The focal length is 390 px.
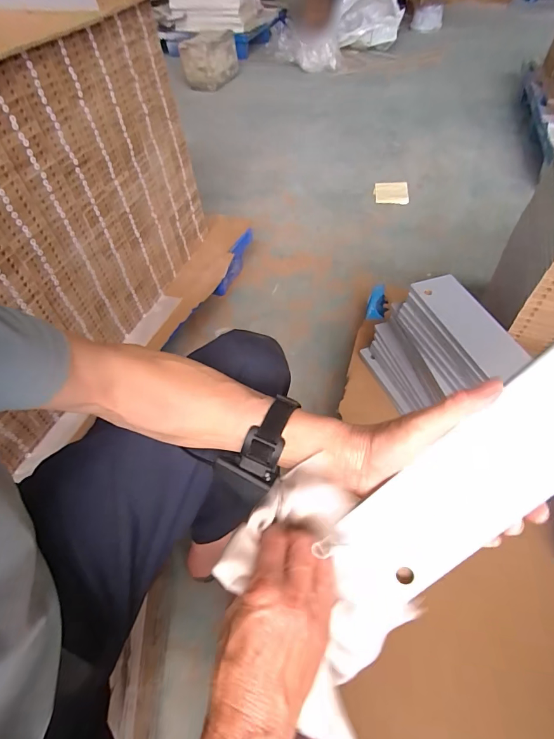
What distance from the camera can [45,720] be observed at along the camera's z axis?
0.931ft

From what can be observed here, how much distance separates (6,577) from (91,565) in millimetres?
159

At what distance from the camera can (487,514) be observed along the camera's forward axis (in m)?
0.296

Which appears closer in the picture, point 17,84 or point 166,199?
point 17,84

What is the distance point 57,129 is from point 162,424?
606mm

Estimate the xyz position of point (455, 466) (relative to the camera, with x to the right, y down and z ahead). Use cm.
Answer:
(14.2, 7.7, 30.2)

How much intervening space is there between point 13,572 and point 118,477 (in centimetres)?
14.0

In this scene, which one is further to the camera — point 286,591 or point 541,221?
point 541,221

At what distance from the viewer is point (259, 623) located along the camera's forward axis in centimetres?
27.4

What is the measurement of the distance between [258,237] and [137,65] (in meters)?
0.606

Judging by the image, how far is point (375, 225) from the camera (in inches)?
53.56

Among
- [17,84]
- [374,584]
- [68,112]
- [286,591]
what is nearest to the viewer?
[286,591]

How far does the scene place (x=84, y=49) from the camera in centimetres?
66.6

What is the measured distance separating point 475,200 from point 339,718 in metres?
1.555

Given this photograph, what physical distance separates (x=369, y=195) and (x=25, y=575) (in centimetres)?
156.4

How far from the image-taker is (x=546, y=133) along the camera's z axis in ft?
4.546

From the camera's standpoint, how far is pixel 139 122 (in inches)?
32.65

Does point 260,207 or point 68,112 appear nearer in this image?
point 68,112

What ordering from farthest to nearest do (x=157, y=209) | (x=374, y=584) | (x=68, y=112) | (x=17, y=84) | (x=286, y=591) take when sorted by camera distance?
(x=157, y=209) → (x=68, y=112) → (x=17, y=84) → (x=374, y=584) → (x=286, y=591)

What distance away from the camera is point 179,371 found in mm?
364

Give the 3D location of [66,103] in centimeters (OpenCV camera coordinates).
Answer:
(-35.3, -44.9, 66.6)

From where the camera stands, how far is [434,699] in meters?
0.511

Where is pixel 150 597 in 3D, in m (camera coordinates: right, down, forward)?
(-0.218, 0.398, 0.675)
